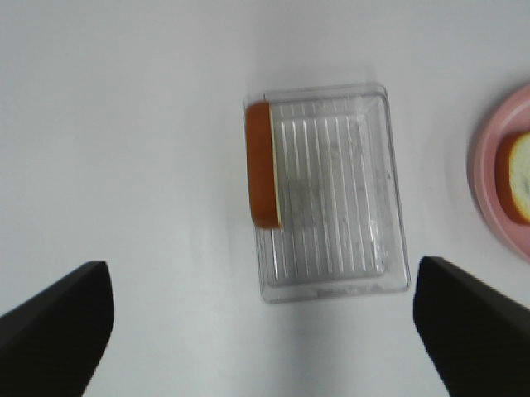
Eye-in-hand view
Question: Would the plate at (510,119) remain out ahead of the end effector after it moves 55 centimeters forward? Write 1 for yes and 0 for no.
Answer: 0

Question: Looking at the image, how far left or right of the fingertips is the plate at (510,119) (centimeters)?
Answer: 25.4 centimeters to the right

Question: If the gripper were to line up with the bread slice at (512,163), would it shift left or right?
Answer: right

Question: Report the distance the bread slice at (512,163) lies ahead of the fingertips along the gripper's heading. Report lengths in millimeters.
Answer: roughly 270 millimeters

